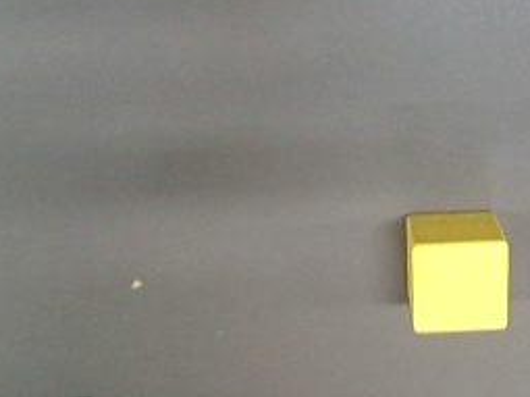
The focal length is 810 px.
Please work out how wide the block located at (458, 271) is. about 54 millimetres
